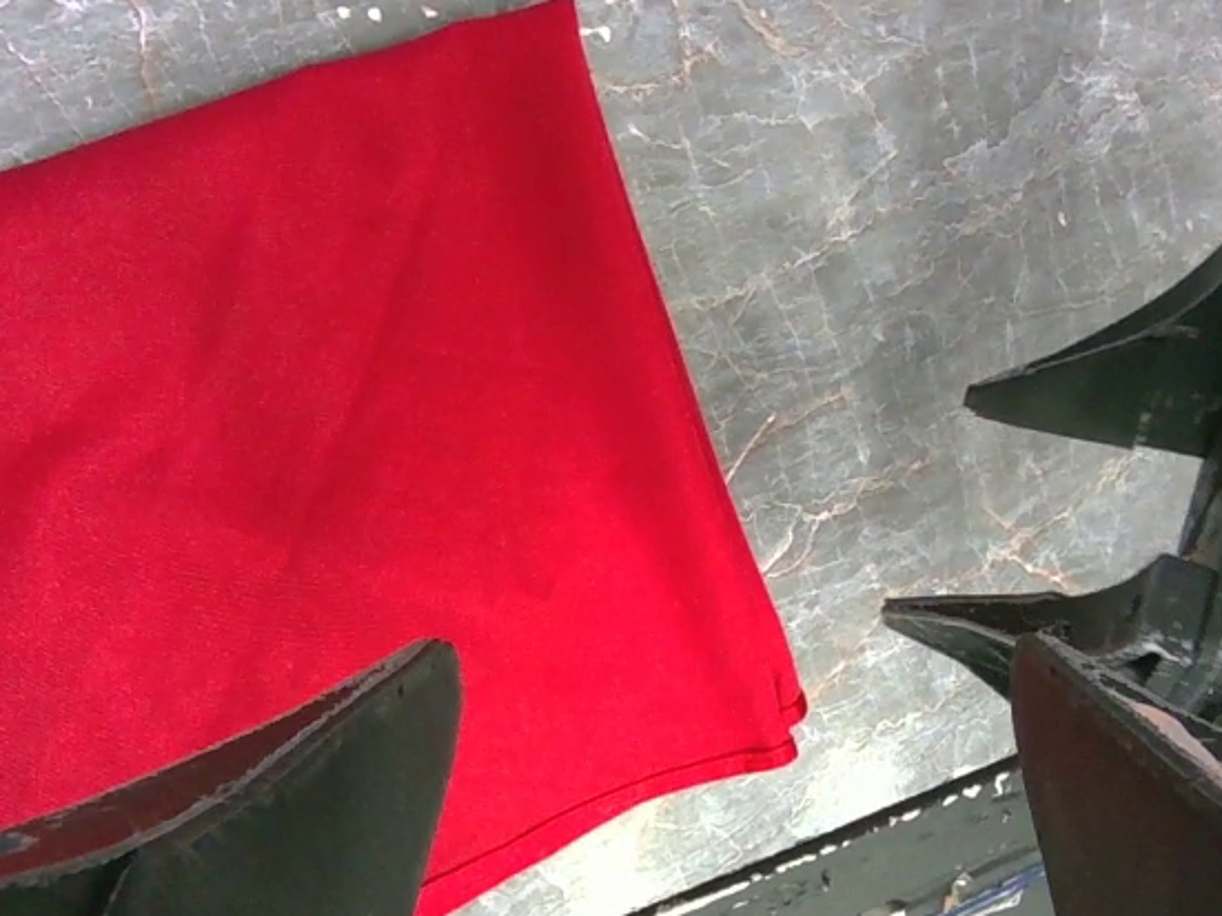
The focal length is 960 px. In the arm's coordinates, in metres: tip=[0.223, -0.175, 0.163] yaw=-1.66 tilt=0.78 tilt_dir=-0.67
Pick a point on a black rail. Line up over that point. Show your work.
Black rail: at (788, 888)
Spot straight below the gripper: (484, 487)
Gap right in the image ≈ 0.109 m
Gap up in the image ≈ -0.174 m
Image right, in the arm's axes = (cos(yaw), sin(yaw)) = (cos(-1.66), sin(-1.66)) = (-0.089, -0.996)
Image up, in the arm's axes = (-sin(yaw), cos(yaw)) = (0.996, -0.089)
Move = gap right × image right + gap up × image up = 0.109 × (-0.089, -0.996) + (-0.174) × (0.996, -0.089) = (-0.183, -0.093) m
New position = tip + move = (0.223, -0.175) + (-0.183, -0.093) = (0.040, -0.268) m
Distance to move = √((-0.183)² + (-0.093)²) = 0.205 m
Lined up to begin with (within 0.02 m)? 0.205 ≥ 0.02, so no
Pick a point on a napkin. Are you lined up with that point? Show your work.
Napkin: at (231, 378)
Spot straight below the gripper: (484, 487)
Gap right in the image ≈ -0.061 m
Gap up in the image ≈ 0.036 m
Image right, in the arm's axes = (cos(yaw), sin(yaw)) = (cos(-1.66), sin(-1.66)) = (-0.089, -0.996)
Image up, in the arm's axes = (-sin(yaw), cos(yaw)) = (0.996, -0.089)
Move = gap right × image right + gap up × image up = -0.061 × (-0.089, -0.996) + 0.036 × (0.996, -0.089) = (0.041, 0.058) m
New position = tip + move = (0.223, -0.175) + (0.041, 0.058) = (0.264, -0.117) m
Distance to move = √(0.041² + 0.058²) = 0.071 m
Lined up (within 0.02 m)? 0.071 ≥ 0.02, so no
